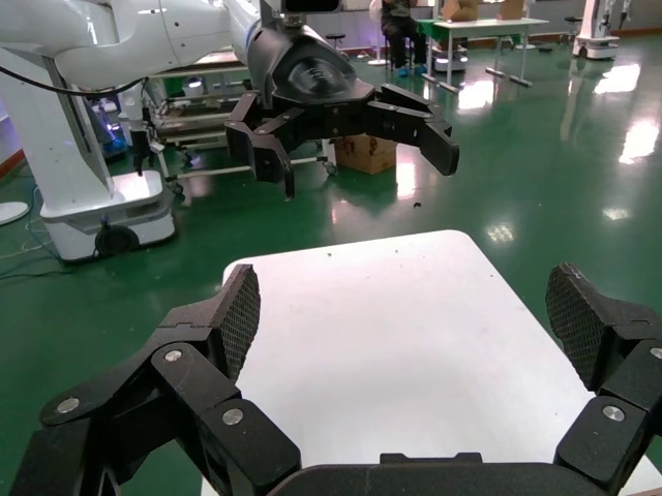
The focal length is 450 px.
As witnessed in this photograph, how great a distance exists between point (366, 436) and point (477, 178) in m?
2.516

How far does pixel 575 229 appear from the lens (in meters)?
2.246

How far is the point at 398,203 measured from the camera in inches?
104.28

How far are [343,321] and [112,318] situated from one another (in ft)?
4.833

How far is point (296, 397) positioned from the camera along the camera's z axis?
679 mm

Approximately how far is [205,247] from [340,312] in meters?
1.678

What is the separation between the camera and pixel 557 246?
2139 mm

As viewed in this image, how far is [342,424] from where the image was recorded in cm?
63.0

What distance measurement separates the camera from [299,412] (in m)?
0.655

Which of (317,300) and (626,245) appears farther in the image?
(626,245)

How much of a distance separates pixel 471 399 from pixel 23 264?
7.935ft

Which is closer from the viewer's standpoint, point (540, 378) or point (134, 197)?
point (540, 378)

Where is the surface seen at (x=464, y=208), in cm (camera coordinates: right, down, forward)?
(76.9, -22.8, 253.1)

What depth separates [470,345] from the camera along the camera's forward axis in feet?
2.422

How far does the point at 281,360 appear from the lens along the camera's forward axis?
2.460 ft

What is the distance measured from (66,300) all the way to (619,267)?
248.5 centimetres

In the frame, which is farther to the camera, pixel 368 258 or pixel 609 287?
pixel 609 287

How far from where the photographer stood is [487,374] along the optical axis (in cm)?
68.2

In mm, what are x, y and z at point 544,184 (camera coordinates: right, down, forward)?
(1333, -397, 2706)

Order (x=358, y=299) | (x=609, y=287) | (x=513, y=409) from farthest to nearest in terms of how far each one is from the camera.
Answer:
(x=609, y=287)
(x=358, y=299)
(x=513, y=409)

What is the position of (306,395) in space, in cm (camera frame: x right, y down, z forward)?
(-3.5, 22.2, 68.2)

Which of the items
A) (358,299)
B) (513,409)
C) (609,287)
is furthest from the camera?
(609,287)

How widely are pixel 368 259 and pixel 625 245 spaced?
5.799 feet
